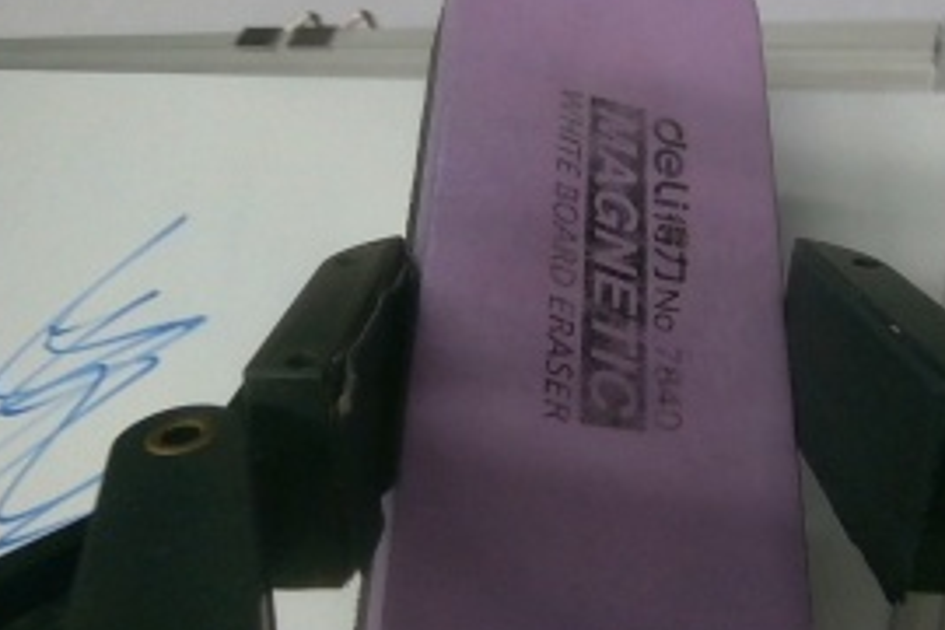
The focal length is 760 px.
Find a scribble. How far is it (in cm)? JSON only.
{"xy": [85, 355], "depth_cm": 21.8}
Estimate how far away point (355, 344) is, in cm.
7.4
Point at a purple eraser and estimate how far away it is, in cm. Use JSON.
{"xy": [589, 554], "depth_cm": 8.0}
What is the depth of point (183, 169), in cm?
24.0
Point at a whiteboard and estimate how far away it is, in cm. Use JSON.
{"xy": [43, 285], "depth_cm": 24.3}
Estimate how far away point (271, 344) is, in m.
0.074
